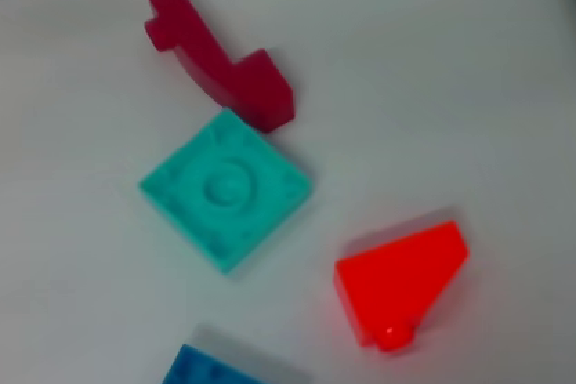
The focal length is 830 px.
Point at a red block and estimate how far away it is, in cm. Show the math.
Position in the image: (249, 86)
Endpoints: (154, 9), (294, 117)
Size in the image = sqrt((294 - 154)^2 + (117 - 9)^2) = 177 px
Real size ≈ 4.9 cm
Distance from the camera = focal length * real size / size in the image = 830 * 4.9 / 177 = 23.0 cm
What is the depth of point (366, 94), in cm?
23.4
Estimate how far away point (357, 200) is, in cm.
22.2
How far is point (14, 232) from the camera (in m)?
0.220
